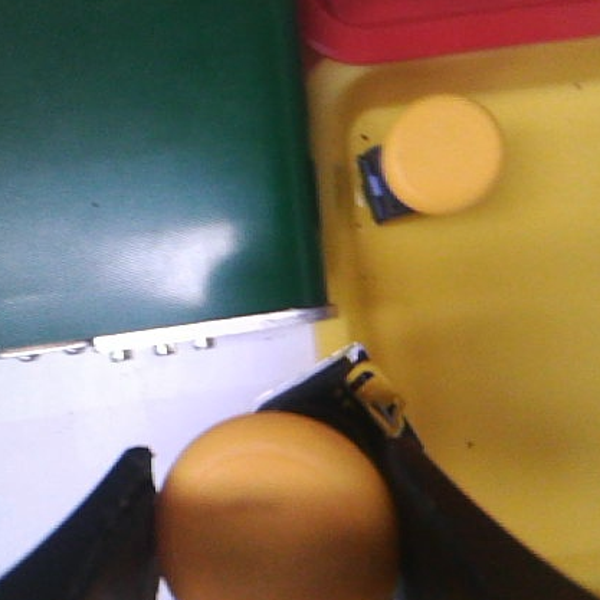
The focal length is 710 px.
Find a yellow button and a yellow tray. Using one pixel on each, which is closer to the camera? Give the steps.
Yellow button: pixel (443, 146), depth ~ 22.3 cm
Yellow tray: pixel (548, 321), depth ~ 29.9 cm
Depths: 22.3 < 29.9
Closer to the camera: yellow button
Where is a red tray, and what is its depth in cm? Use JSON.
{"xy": [357, 19], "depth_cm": 29.2}
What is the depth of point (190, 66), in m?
0.231
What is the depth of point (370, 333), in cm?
30.0
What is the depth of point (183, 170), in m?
0.232
